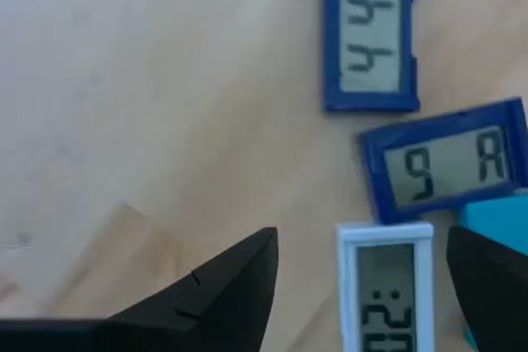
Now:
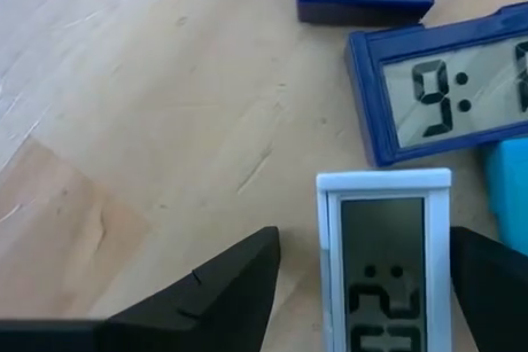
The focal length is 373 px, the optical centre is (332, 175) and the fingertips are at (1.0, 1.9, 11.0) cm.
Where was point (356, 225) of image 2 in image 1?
[367, 264]
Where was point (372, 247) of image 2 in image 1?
[377, 279]
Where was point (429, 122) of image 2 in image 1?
[417, 190]
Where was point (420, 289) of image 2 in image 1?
[411, 307]
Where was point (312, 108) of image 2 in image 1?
[333, 176]
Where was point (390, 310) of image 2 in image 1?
[391, 322]
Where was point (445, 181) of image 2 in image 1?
[429, 233]
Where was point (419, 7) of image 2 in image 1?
[409, 109]
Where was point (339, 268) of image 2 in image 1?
[354, 293]
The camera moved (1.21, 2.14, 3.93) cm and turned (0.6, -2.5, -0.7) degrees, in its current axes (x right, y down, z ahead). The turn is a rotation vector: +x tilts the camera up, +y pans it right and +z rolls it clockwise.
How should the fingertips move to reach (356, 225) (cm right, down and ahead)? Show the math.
Match in image 1: (367, 264)
Lens distortion: small
With the camera's turn undone = (367, 264) rotated by (-0.6, 2.5, 0.7) degrees = (382, 269)
Shift in y = 269 - 225 = 44 px
Pixels from centre = 269 - 175 = 94 px
Depth = (focal length · move down - pixels from centre · move ahead) / shift = (373 · 2.14 - 94 · 3.93) / 44 = (798.22 - 369.42) / 44 = 428.8 / 44 = 9.7 cm
Right of the camera = (x - centre x) · depth / focal length = (356 - 332) · 9.7 / 373 = 0.6 cm
Down from the camera = (y - centre y) · depth / focal length = (225 - 175) · 9.7 / 373 = 1.3 cm
Offset = (right, down, depth) - fingertips = (0.6, 1.3, 9.7) - (1.0, 1.9, 11.0) = (-0.4, -0.6, -1.3) cm
If I closed now, would that point be between the fingertips? yes
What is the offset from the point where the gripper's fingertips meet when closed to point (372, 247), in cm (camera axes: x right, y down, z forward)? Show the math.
Match in image 1: (377, 279)
Lens distortion: small
With the camera's turn undone = (377, 279) rotated by (-0.6, 2.5, 0.7) degrees = (392, 285)
Shift in y = 285 - 247 = 38 px
Pixels from centre = 285 - 175 = 110 px
Depth = (focal length · move down - pixels from centre · move ahead) / shift = (373 · 2.14 - 110 · 3.93) / 38 = (798.22 - 432.3) / 38 = 365.92 / 38 = 9.6 cm
Right of the camera = (x - centre x) · depth / focal length = (372 - 332) · 9.6 / 373 = 1.0 cm
Down from the camera = (y - centre y) · depth / focal length = (247 - 175) · 9.6 / 373 = 1.9 cm
Offset = (right, down, depth) - fingertips = (1.0, 1.9, 9.6) - (1.0, 1.9, 11.0) = (0.0, 0.0, -1.4) cm
If I closed now, would that point be between the fingertips? yes
